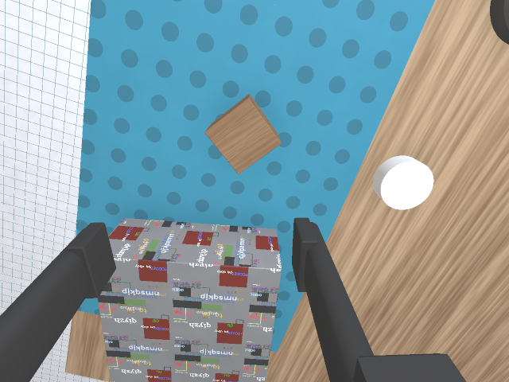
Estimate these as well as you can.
The z-distance from the camera to the cylinder near x=403, y=182 is 331 millimeters.
The arm brings its fingertips to the cube near x=243, y=134 by translating the gripper 16 millimeters right, 4 millimeters up and 175 millimeters forward.
The fingertips will meet the box near x=190, y=302 after a gripper-frame move of 44 millimeters left, 171 millimeters down and 141 millimeters forward.
Relative to the camera, the surface at x=211, y=369 sits at a depth of 361 millimeters.
Along the tool axis, the surface at x=238, y=262 sits beyond the tool tip by 148 millimeters.
From the fingertips, the distance to the surface at x=456, y=51 comes to 333 millimeters.
The lateral and vertical move bringing the gripper in line with the surface at x=238, y=262 is 9 millimeters right and 124 millimeters down.
